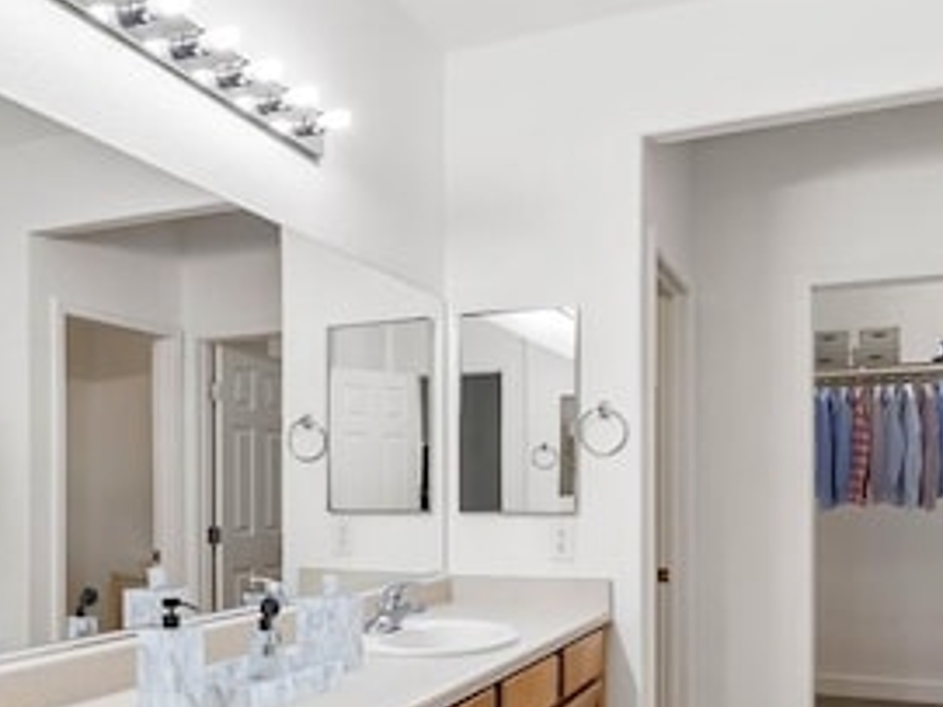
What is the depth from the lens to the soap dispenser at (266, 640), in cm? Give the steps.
Edges: (270, 593), (265, 677)
Physical size across the view ~ 16.0 cm
Size in pixels = sqrt((270 - 265)**2 + (677 - 593)**2) = 84 px
Focal length ~ 960 px
Distance = focal length * physical size / size in pixels = 960 * 16.0 / 84 = 182.9 cm
